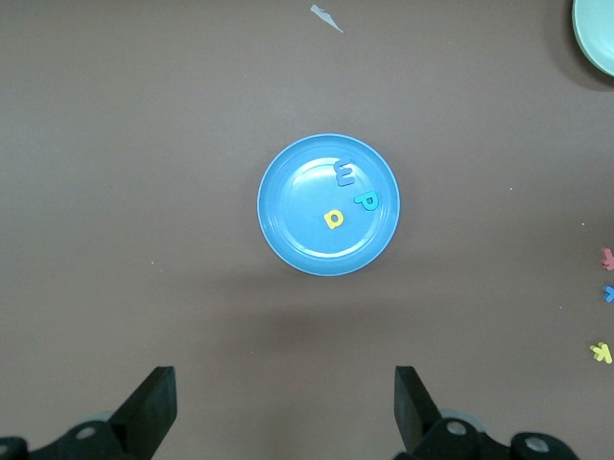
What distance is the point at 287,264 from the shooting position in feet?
1.808

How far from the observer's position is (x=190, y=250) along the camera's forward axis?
55.0 centimetres

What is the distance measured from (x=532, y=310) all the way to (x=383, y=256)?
24.4cm

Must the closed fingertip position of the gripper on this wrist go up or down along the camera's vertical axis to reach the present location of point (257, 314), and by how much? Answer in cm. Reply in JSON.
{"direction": "down", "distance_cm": 6.0}

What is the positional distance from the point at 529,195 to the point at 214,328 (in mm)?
506

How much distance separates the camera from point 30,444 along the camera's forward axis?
59.1 cm

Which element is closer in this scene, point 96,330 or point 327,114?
point 327,114

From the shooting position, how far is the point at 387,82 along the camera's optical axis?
0.519 meters

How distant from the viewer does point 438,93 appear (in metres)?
0.520

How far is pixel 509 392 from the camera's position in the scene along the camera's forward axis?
57.4cm

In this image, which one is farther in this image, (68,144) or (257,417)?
(257,417)

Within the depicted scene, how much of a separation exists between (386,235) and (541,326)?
28.5cm

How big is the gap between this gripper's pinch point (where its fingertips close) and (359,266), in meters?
0.373

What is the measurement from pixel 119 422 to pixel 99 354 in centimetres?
54.5

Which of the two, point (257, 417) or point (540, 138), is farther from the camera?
point (257, 417)

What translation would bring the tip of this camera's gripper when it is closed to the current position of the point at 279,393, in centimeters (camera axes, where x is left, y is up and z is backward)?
(3.7, -18.6, -41.2)

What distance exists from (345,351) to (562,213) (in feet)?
1.246

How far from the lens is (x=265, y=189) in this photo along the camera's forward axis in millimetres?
518

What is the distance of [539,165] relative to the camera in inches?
20.94

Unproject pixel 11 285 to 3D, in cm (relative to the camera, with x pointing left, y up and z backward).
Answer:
(45.1, -7.7, -55.8)

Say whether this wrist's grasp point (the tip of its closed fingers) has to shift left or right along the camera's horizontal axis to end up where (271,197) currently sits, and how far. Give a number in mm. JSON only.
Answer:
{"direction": "left", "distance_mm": 43}

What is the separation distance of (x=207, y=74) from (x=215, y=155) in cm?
11.3

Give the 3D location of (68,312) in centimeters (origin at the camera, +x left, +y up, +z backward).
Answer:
(36.9, -12.0, -56.3)

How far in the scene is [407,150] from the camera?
530mm

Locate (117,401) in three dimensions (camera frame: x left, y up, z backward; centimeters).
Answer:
(30.3, -26.3, -58.1)
